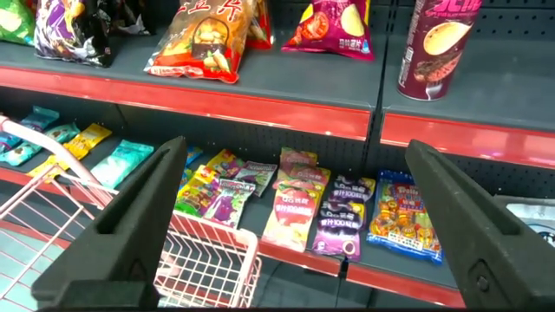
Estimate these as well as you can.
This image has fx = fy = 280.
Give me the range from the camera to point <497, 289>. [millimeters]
I'd estimate 75 millimeters.
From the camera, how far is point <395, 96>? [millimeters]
387 millimeters or so.
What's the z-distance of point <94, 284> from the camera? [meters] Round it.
It's 0.06 meters away.
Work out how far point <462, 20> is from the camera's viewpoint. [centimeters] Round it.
It's about 31 centimeters away.
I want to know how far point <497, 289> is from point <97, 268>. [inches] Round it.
Best guess: 4 inches.
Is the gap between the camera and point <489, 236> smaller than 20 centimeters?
yep
